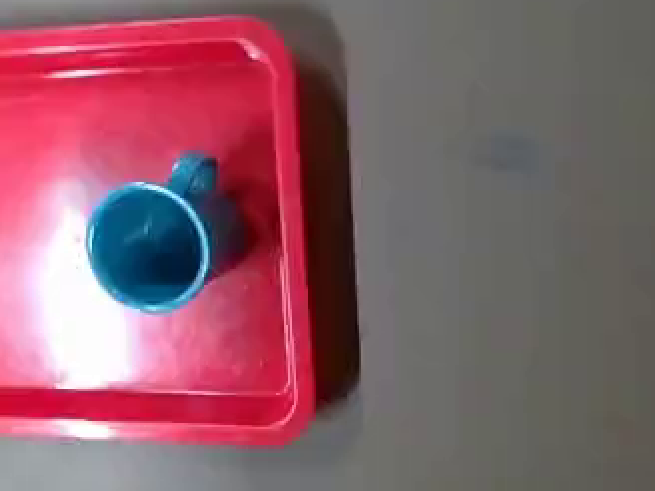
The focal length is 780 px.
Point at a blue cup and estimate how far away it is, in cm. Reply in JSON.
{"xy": [158, 242], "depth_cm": 49.2}
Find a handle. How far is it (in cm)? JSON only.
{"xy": [192, 178], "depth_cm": 44.0}
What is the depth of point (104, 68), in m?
0.49
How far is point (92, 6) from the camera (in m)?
0.48
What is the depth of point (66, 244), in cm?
52.0
